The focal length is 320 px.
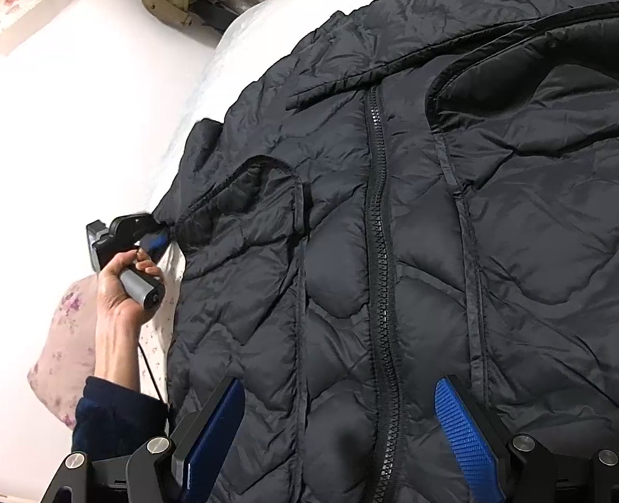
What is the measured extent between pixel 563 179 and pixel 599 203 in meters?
0.021

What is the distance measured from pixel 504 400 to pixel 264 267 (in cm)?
17.6

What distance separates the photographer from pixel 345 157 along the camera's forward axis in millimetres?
221

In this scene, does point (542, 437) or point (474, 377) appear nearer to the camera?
point (542, 437)

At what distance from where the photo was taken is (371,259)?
0.174 m

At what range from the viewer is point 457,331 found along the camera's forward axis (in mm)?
125

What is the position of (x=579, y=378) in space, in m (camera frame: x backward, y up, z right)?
(-0.078, -0.042, 0.097)

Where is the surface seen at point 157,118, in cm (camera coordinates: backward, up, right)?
(-141.1, 70.2, -78.1)

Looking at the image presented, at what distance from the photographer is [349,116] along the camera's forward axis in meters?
0.240

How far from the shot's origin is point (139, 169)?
131.6 centimetres

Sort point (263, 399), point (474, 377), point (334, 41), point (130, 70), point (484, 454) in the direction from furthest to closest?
point (130, 70) → point (334, 41) → point (263, 399) → point (474, 377) → point (484, 454)

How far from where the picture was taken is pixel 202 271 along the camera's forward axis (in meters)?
0.303

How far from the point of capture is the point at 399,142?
0.630ft

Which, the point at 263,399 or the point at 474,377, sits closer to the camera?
the point at 474,377

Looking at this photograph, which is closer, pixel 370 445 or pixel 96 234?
pixel 370 445

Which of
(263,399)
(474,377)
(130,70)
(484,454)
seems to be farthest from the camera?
(130,70)

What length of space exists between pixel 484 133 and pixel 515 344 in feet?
0.371

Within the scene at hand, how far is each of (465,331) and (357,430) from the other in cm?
7.6

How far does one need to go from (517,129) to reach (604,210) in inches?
2.53

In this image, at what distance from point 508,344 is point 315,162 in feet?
0.613

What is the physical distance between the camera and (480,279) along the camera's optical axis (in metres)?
0.126

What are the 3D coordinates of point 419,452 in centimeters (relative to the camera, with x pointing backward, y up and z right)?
(-11.6, -8.9, 4.8)

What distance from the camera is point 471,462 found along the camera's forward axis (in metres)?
0.065
